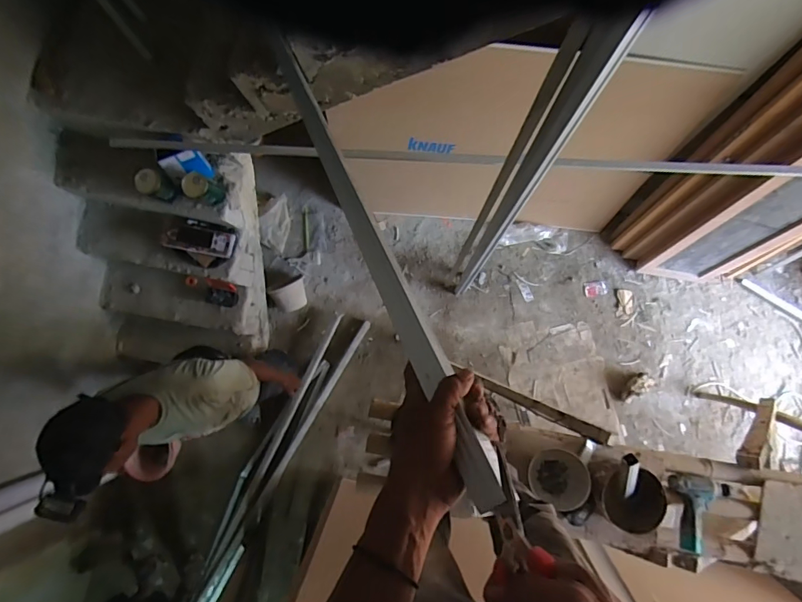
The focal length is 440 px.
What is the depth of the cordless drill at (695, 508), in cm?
125.2
